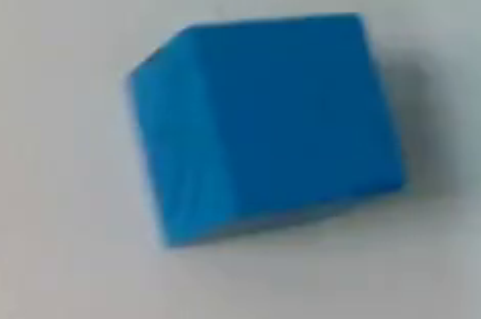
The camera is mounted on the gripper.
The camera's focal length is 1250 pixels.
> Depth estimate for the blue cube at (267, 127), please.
320 millimetres.
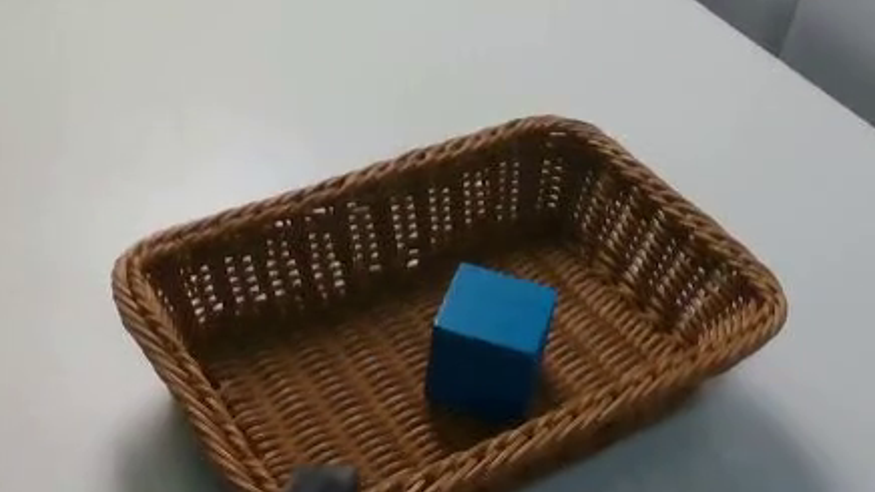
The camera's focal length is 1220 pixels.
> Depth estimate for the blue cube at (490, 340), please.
564 millimetres.
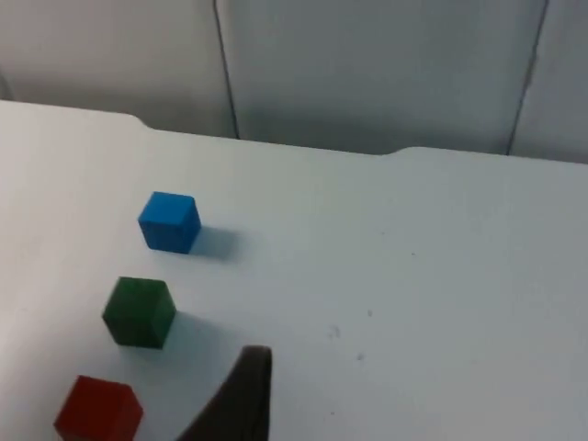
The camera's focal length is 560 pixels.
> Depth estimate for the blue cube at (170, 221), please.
620 millimetres.
